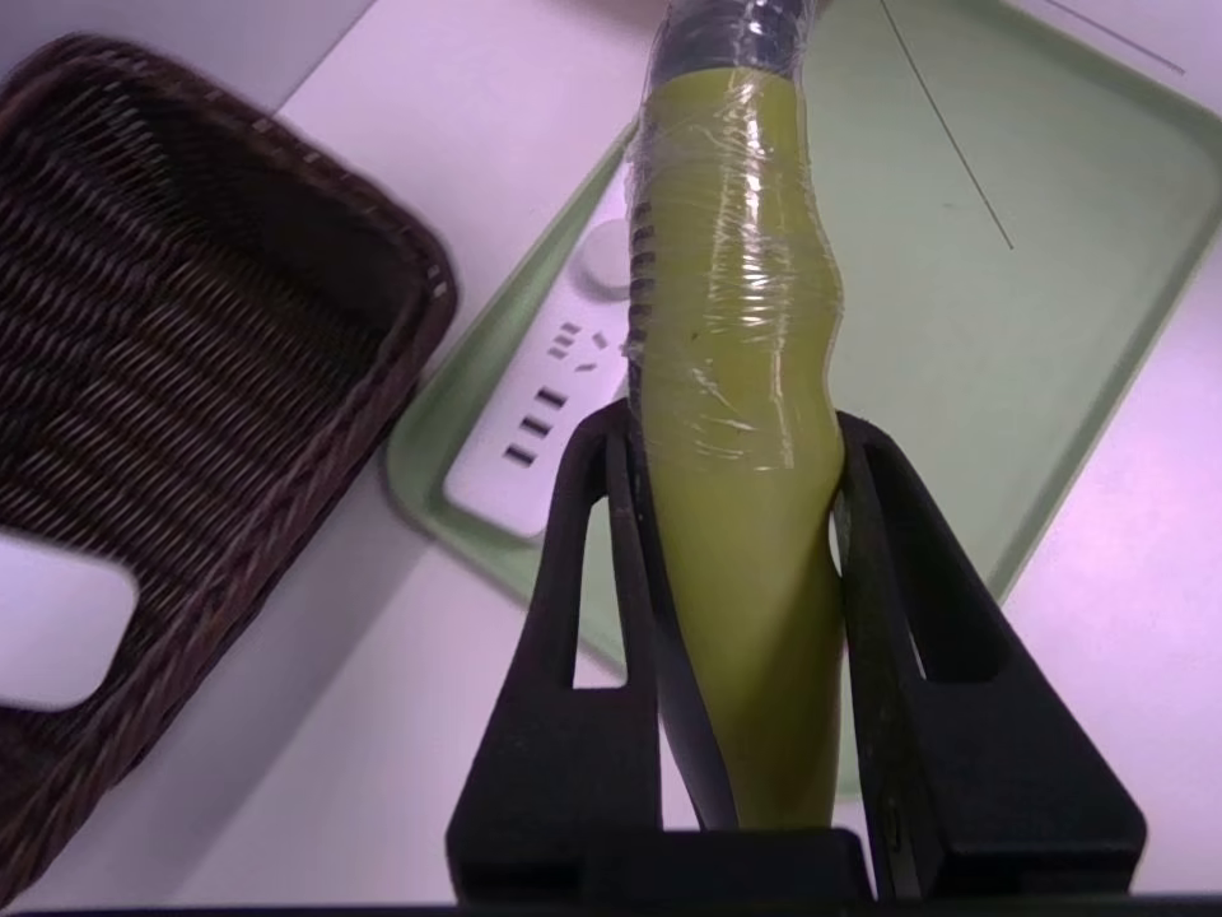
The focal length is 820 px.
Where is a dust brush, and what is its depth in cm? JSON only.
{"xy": [738, 381], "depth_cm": 10.0}
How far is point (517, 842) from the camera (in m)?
0.063
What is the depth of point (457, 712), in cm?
36.0
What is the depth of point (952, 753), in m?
0.069
